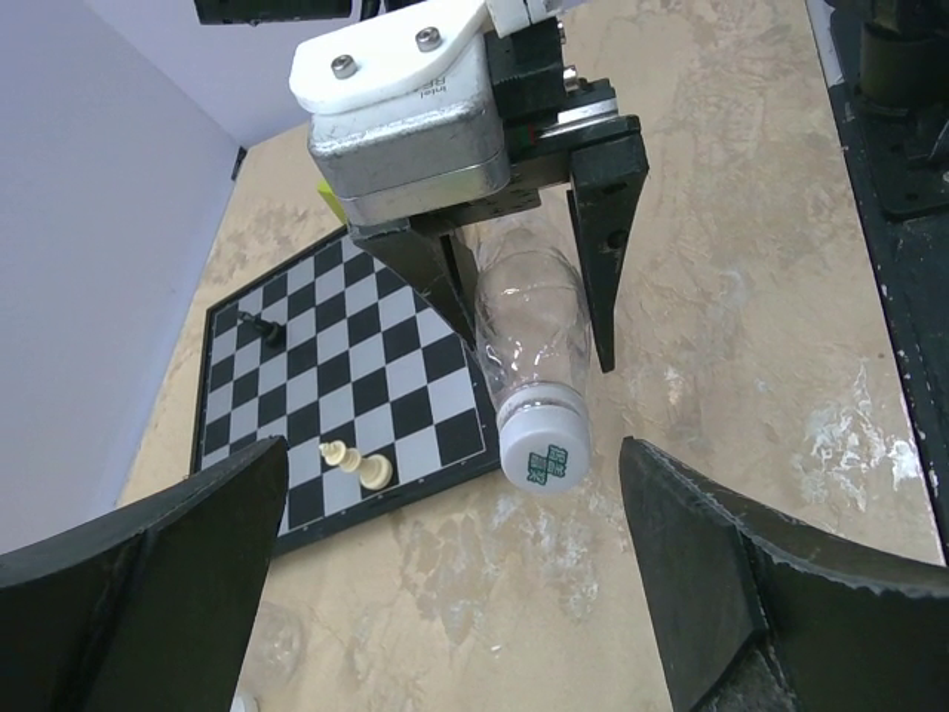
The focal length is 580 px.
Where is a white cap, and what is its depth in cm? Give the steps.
Position in the image: (544, 436)
Endpoints: (539, 384), (549, 492)
Size in pixels = √((549 − 539)² + (492 − 384)²) = 108 px
True size ≈ 3.6 cm
Distance from the camera = focal length × true size / size in pixels = 580 × 3.6 / 108 = 19.3 cm
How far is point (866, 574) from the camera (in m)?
0.068
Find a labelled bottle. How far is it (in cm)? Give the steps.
Position in the image: (531, 319)
Endpoints: (479, 361), (589, 359)
Size in pixels = √((589 − 479)² + (361 − 359)²) = 110 px
True size ≈ 4.2 cm
Distance from the camera = focal length × true size / size in pixels = 580 × 4.2 / 110 = 22.1 cm
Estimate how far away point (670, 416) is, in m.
0.368
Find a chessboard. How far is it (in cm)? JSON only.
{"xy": [366, 370], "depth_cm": 48.6}
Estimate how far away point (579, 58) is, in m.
0.572
